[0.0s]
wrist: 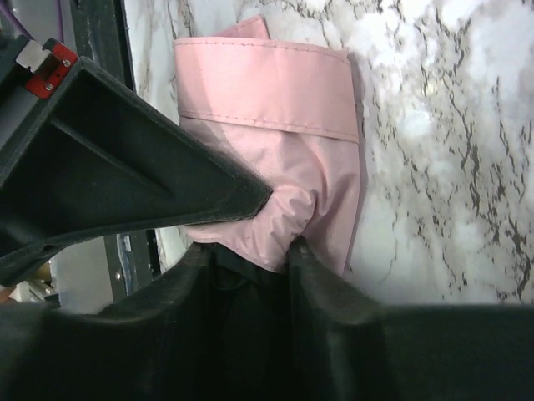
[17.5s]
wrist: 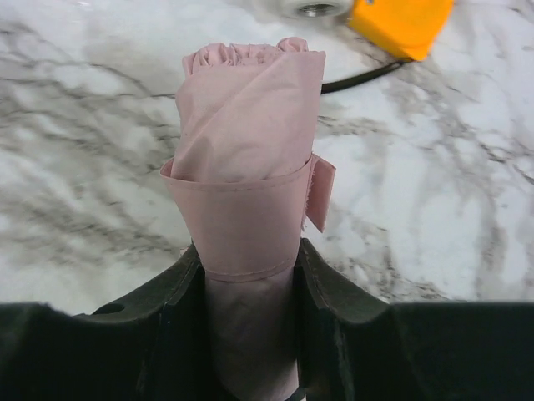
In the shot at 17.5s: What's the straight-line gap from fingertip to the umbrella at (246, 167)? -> Approximately 3 inches
